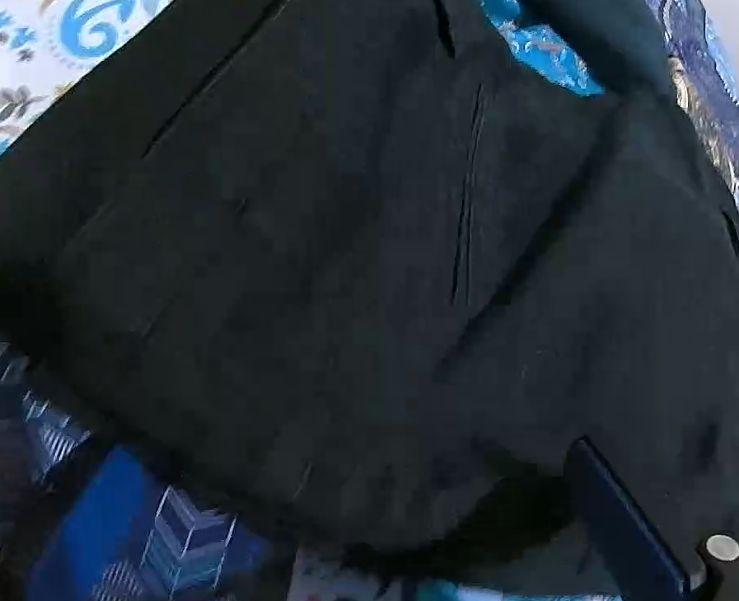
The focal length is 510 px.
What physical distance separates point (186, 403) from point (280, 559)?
46mm

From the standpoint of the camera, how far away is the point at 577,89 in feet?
0.983

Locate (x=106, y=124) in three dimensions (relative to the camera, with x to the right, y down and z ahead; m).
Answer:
(-0.054, -0.036, 0.090)

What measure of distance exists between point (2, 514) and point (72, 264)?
0.058m

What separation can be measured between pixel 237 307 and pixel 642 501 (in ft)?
0.290

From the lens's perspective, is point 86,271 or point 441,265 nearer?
point 86,271

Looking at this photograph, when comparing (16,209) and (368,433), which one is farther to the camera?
(368,433)

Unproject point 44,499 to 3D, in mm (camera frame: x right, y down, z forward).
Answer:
(-70, 43, 87)

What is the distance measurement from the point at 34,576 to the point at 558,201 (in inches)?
7.47

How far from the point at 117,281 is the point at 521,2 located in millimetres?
311

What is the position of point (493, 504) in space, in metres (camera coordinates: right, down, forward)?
(0.032, 0.052, 0.119)

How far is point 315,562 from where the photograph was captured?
11.1 cm

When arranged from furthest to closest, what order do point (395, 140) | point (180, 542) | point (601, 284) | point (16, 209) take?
point (601, 284), point (395, 140), point (180, 542), point (16, 209)

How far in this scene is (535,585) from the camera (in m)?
0.116

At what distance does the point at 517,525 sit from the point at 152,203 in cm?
11.4

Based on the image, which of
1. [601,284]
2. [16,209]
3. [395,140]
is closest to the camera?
[16,209]

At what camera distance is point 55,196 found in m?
0.083

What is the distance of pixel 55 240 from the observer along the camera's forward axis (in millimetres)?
82

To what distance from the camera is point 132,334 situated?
0.292 ft

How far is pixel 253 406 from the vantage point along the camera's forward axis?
0.102 m

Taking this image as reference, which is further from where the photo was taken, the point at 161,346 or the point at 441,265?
the point at 441,265

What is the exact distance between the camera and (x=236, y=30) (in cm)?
10.5

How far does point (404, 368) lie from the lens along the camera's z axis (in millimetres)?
122
